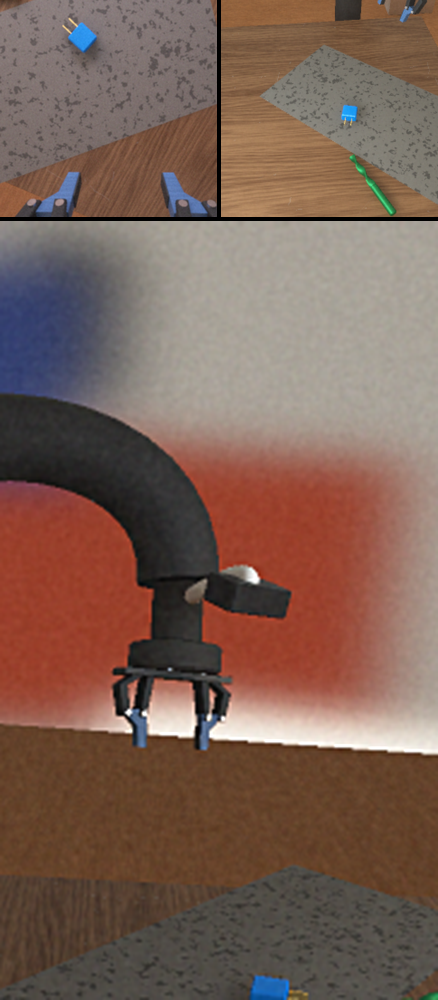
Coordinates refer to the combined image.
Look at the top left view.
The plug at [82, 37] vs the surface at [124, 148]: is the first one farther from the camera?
no
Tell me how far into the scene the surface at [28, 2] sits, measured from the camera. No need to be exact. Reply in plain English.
From where the picture was taken, the surface at [28, 2] is about 28 cm away.
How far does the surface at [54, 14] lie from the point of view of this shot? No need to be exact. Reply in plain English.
The surface at [54, 14] appears at a camera distance of 28 cm.
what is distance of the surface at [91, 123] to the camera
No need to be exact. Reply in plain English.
From the viewpoint of this photo, the surface at [91, 123] is 32 cm away.
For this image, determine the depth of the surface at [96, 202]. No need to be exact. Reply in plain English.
Judging by eye, the surface at [96, 202] is 34 cm from the camera.
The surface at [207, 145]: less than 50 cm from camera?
yes
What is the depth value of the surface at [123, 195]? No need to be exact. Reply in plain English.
The surface at [123, 195] has a depth from the camera of 34 cm.
